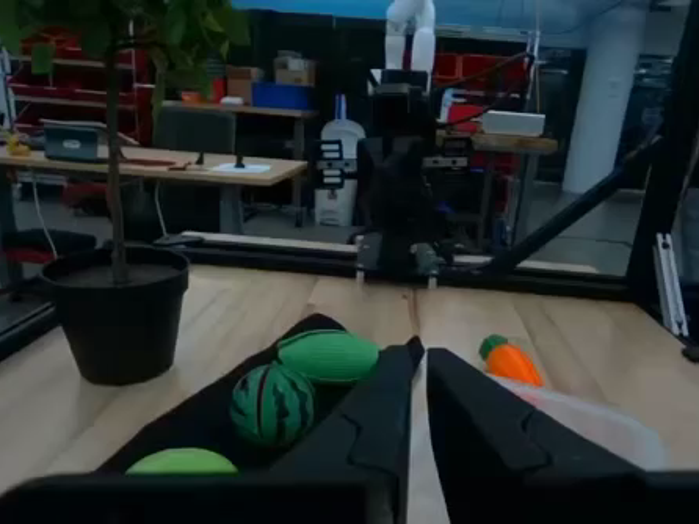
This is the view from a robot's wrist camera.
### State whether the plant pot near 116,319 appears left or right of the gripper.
left

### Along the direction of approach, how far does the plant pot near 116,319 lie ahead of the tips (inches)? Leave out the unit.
11.7

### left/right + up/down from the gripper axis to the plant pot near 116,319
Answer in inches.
left by 9.0, then down by 4.6

